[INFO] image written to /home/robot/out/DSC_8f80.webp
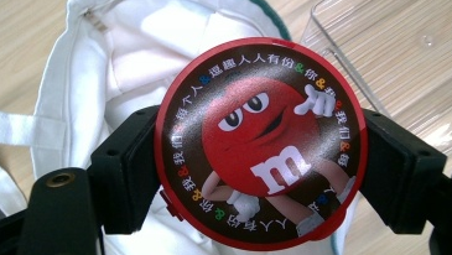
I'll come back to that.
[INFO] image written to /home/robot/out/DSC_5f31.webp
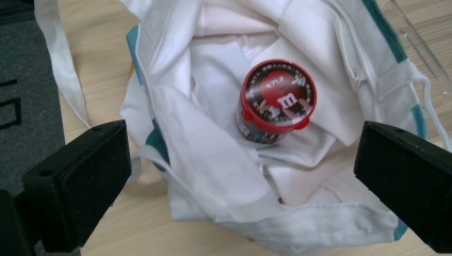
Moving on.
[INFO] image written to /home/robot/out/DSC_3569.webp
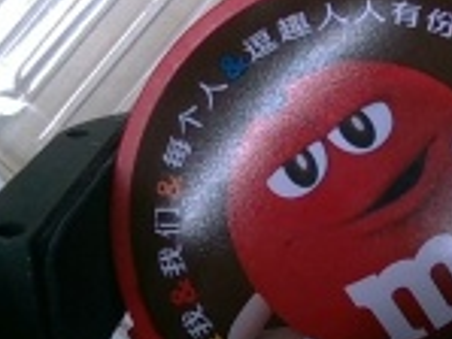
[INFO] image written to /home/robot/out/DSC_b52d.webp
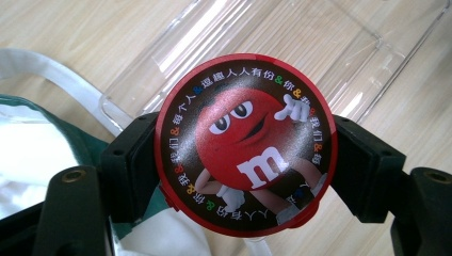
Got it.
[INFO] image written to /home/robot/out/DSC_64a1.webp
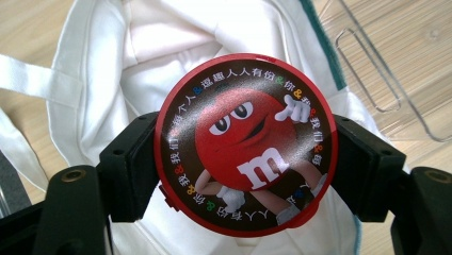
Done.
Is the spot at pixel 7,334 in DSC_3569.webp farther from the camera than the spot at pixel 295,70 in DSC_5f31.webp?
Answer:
no
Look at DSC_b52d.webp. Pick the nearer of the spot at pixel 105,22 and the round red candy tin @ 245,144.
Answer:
the round red candy tin @ 245,144
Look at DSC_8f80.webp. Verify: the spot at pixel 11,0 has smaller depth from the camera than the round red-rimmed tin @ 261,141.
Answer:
no
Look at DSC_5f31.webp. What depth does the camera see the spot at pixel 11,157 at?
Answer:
about 903 millimetres
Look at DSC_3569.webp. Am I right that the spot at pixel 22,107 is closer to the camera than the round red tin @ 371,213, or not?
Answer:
no
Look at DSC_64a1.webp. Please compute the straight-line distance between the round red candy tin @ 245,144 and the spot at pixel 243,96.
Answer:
about 17 millimetres
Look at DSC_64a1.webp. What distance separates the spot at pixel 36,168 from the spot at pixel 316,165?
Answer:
about 305 millimetres
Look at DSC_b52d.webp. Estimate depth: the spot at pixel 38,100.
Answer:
about 243 millimetres
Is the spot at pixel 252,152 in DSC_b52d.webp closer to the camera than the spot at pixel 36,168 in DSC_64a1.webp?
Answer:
yes
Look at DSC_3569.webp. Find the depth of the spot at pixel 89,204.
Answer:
about 83 millimetres
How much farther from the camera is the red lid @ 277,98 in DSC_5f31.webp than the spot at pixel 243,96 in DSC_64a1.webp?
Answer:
110 millimetres
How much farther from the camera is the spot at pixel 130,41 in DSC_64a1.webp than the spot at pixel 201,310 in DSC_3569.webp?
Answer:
156 millimetres
